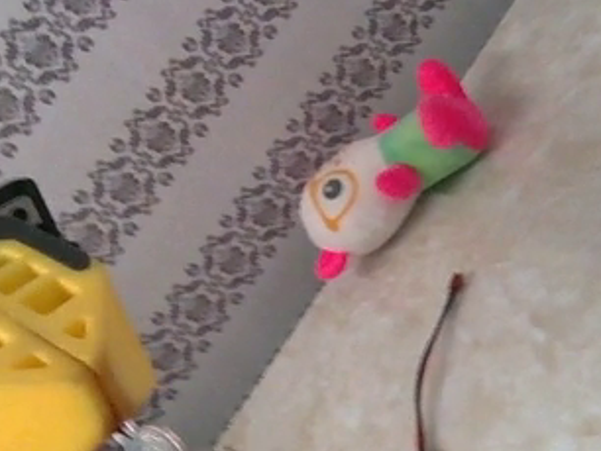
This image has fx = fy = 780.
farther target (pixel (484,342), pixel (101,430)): Pixel (484,342)
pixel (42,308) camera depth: 6.7 inches
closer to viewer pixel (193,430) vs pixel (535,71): Pixel (535,71)
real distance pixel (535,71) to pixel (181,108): 13.0 inches
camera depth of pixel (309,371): 27.2 inches
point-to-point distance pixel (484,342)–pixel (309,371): 8.0 inches
